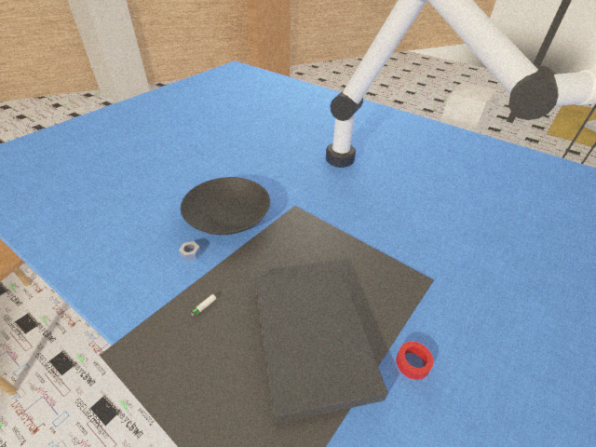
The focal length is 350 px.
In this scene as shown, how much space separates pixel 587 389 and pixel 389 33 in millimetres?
661

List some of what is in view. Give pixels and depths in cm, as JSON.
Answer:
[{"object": "bowl", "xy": [225, 206], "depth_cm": 75.5}, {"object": "nut", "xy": [188, 248], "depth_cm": 65.6}]

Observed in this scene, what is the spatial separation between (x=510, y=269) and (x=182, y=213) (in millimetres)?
633

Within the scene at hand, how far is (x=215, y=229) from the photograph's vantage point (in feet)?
2.29

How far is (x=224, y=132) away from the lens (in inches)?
39.58

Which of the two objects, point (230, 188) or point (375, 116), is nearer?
point (230, 188)

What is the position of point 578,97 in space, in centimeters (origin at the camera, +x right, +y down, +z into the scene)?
(40.1, -18.0, 49.6)

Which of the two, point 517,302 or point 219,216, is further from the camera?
point 219,216

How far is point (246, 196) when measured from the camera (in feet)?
2.52

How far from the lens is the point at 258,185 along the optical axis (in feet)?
2.48

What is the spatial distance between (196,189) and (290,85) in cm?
72.1

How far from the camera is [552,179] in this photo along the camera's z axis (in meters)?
0.87

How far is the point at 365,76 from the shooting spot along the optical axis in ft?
2.39

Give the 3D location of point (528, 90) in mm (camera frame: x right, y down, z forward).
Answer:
(321, -185, 483)

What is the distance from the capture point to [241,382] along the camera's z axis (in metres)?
0.48

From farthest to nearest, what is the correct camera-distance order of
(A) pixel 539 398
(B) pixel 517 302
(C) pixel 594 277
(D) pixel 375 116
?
(D) pixel 375 116, (C) pixel 594 277, (B) pixel 517 302, (A) pixel 539 398

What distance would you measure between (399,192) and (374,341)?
401 mm

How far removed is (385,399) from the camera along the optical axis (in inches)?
18.18
